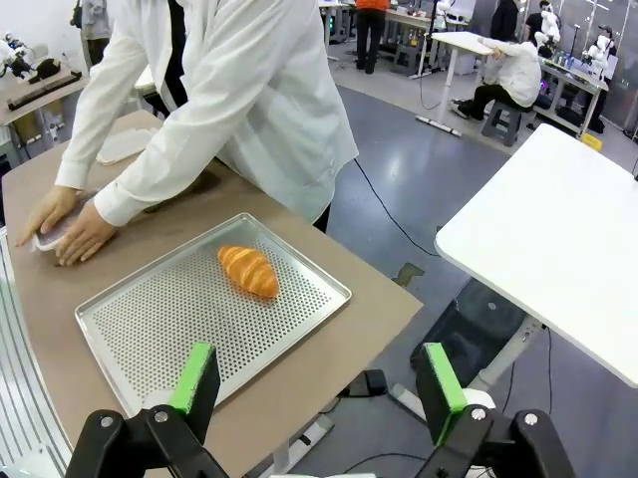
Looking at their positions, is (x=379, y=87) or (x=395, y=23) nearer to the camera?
(x=379, y=87)

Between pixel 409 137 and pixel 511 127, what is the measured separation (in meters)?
1.08

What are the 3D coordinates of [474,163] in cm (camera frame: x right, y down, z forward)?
(128.2, -68.5, 277.8)

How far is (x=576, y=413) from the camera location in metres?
1.25

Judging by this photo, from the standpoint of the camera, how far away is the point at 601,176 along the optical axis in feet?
3.45

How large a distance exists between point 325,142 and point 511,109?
10.007ft

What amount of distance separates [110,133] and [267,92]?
72.3 cm

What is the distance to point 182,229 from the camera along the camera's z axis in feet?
2.37

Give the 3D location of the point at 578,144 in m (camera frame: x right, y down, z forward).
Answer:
(1.122, -0.439, 1.241)

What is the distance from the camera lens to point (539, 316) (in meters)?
0.61

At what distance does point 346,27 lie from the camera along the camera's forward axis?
5.28 metres

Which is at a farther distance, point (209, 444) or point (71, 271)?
point (71, 271)

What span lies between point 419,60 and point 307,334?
16.953ft

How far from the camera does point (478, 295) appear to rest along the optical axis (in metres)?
1.23

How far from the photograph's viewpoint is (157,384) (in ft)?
1.56

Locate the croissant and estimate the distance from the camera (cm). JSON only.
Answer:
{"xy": [250, 270], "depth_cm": 59.5}

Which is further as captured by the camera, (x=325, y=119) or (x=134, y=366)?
(x=325, y=119)

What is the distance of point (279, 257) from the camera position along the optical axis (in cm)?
67.9
